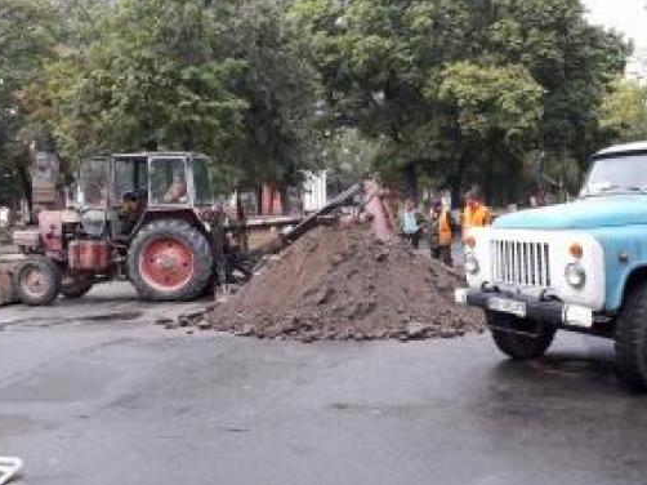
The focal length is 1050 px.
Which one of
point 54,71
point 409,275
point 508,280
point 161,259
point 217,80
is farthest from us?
point 54,71

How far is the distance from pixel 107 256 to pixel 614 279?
12155mm

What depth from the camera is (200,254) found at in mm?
19010

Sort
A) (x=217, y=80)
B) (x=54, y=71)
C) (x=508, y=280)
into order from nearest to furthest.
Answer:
1. (x=508, y=280)
2. (x=217, y=80)
3. (x=54, y=71)

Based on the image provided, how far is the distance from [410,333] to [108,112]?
16.6m

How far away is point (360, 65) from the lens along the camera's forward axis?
4112 cm

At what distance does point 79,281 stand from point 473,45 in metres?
25.3

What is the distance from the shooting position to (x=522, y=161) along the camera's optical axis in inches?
1900

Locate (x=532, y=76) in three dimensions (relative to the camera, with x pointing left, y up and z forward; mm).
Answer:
(-8306, 6569, 41797)

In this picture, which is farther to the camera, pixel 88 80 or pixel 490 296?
pixel 88 80

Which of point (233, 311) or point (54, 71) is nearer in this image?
point (233, 311)

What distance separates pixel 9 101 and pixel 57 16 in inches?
186

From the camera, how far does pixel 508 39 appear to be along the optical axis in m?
40.9

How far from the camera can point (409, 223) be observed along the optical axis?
25.5 m

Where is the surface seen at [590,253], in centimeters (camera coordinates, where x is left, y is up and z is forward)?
(-236, -10, 930)

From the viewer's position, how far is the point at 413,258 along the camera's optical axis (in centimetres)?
1520

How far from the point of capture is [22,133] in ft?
137

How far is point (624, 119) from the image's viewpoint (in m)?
29.3

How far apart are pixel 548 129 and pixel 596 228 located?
3430 cm

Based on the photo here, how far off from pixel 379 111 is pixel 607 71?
953 centimetres

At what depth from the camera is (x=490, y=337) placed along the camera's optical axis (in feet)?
43.3

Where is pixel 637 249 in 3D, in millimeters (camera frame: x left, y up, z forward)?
(-2809, -63, 9454)

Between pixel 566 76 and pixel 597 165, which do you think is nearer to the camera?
pixel 597 165
